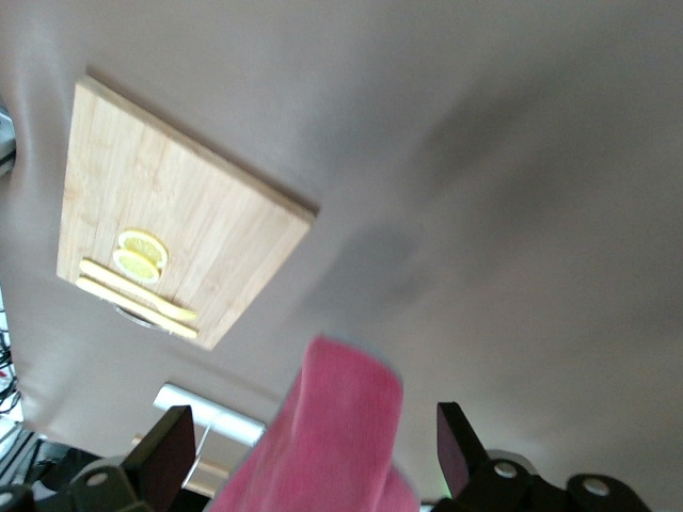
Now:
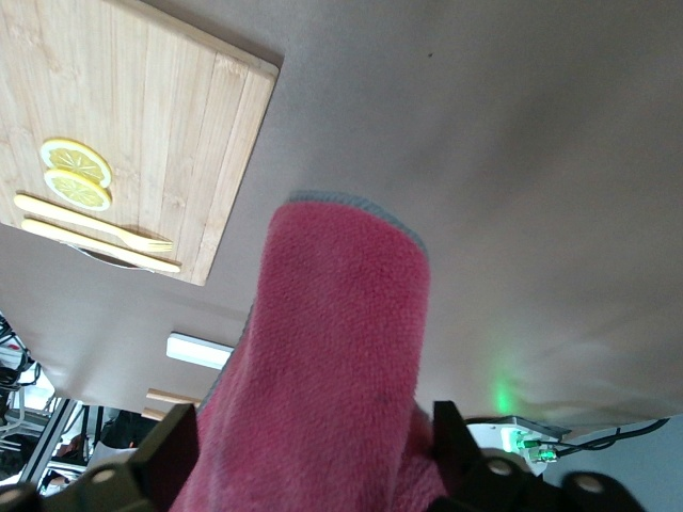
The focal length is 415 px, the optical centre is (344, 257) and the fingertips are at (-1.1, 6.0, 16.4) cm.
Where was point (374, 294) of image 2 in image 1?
[371, 408]
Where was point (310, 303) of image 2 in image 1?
[333, 408]
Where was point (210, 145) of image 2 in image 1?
[252, 254]
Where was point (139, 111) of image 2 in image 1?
[206, 225]
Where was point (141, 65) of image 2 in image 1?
[219, 200]
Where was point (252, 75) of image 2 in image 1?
[297, 219]
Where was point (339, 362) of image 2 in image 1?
[350, 446]
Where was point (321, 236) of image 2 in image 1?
[343, 367]
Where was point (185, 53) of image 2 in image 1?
[253, 200]
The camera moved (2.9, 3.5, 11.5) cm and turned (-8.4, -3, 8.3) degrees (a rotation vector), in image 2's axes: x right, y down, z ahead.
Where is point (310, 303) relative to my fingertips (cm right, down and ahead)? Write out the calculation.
In image 1: (333, 408)
Lens distortion: small
Corrected for the turn = (333, 408) rotated by (8.4, 3, -8.3) degrees = (371, 341)
Disparity in x = 371 - 310 = 61 px
Pixels from centre = 371 - 344 = 27 px
Depth = (focal length × move right - pixels from centre × move ahead) / disparity = (415 × 2.9 - 27 × 11.5) / 61 = (1203.5 - 310.5) / 61 = 893 / 61 = 14.6 cm
Right of the camera = (x - centre x) × depth / focal length = (310 - 344) × 14.6 / 415 = -1.2 cm
Down from the camera = (y - centre y) × depth / focal length = (303 - 257) × 14.6 / 415 = 1.6 cm
Offset = (right, down, depth) - fingertips = (-1.2, 1.6, 14.6) - (-1.1, 6.0, 16.4) = (-0.1, -4.4, -1.8) cm
Is that point where the fingertips would close? no
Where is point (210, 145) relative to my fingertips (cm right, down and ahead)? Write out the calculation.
In image 1: (252, 254)
Lens distortion: small
Corrected for the turn = (252, 254) rotated by (8.4, 3, -8.3) degrees = (270, 205)
Disparity in x = 270 - 210 = 60 px
Pixels from centre = 270 - 344 = -74 px
Depth = (focal length × move right - pixels from centre × move ahead) / disparity = (415 × 2.9 - (-74) × 11.5) / 60 = (1203.5 - (-851)) / 60 = 2054.5 / 60 = 34.2 cm
Right of the camera = (x - centre x) × depth / focal length = (210 - 344) × 34.2 / 415 = -11.0 cm
Down from the camera = (y - centre y) × depth / focal length = (145 - 257) × 34.2 / 415 = -9.2 cm
Offset = (right, down, depth) - fingertips = (-11.0, -9.2, 34.2) - (-1.1, 6.0, 16.4) = (-9.9, -15.2, 17.8) cm
Is that point where the fingertips would close? no
